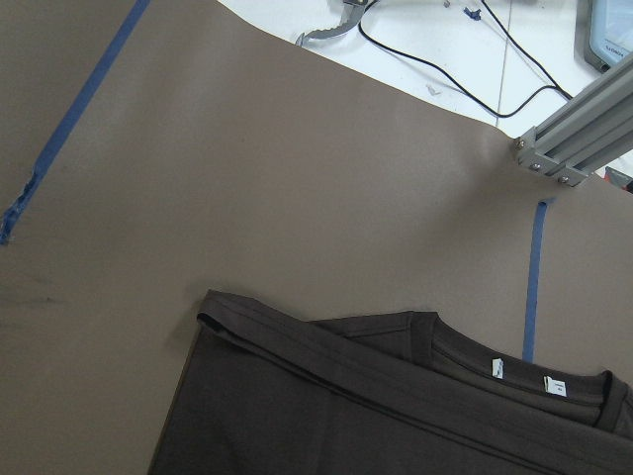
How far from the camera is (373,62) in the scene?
0.581 metres

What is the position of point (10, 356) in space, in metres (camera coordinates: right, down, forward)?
(-0.186, 0.071, 0.277)

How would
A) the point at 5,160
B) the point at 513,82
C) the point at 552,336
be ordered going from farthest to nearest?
the point at 513,82, the point at 552,336, the point at 5,160

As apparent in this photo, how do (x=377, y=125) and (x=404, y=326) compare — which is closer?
(x=404, y=326)

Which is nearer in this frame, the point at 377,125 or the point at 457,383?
the point at 457,383

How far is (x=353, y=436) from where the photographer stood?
314mm

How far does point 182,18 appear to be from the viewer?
1.302 feet

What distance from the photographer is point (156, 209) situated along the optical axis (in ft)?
1.094

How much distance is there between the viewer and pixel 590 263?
1.402 ft

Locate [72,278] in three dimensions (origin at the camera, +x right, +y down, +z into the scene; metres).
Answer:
(-0.161, 0.025, 0.302)

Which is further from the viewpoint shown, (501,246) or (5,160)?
(501,246)

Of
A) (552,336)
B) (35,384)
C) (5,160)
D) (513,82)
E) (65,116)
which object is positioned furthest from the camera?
(513,82)

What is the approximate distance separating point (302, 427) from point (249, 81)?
279 mm

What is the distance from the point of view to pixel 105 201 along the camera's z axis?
32.5 centimetres

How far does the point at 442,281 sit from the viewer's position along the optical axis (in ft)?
1.239

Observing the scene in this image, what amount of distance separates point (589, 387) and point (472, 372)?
11.1 centimetres

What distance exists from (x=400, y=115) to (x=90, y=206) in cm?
27.4

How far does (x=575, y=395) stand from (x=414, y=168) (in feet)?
0.752

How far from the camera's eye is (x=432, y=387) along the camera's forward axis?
13.44 inches

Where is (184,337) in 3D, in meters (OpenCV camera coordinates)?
(-0.089, 0.066, 0.309)

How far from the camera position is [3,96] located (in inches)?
13.03

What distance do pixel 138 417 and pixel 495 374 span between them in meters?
0.260

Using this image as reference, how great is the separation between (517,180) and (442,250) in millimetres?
117
